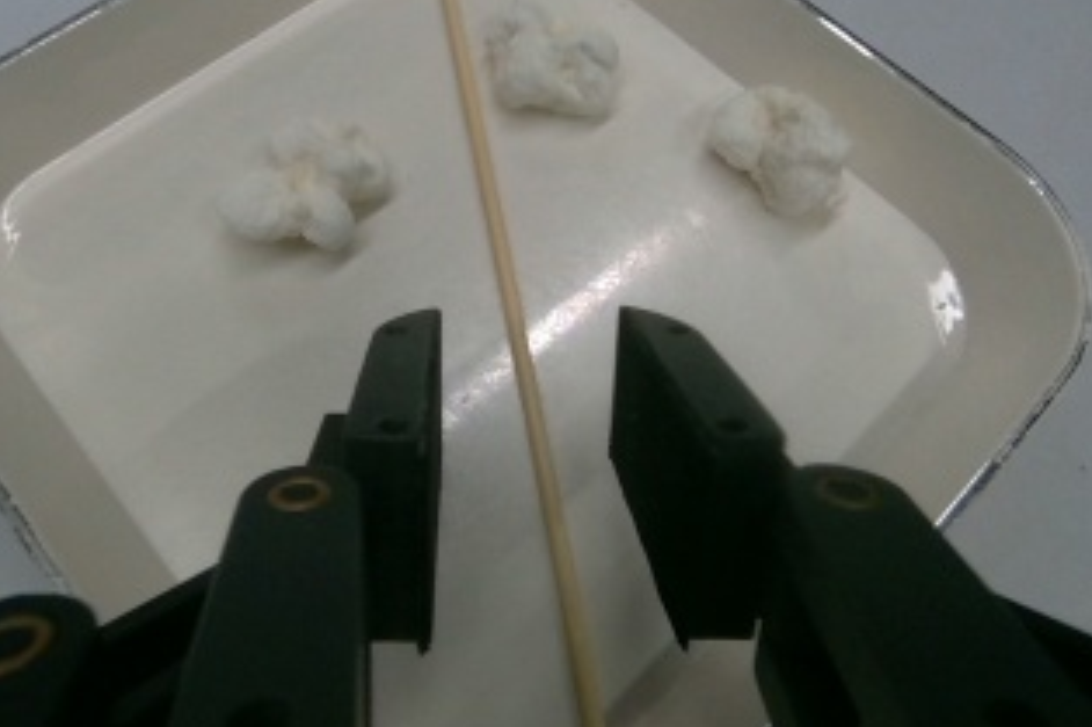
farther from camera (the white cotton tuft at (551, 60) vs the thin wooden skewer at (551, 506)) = white cotton tuft
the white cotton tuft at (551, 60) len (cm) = 2.4
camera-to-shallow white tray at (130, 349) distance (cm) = 12.4
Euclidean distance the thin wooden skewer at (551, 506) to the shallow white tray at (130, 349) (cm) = 7.3
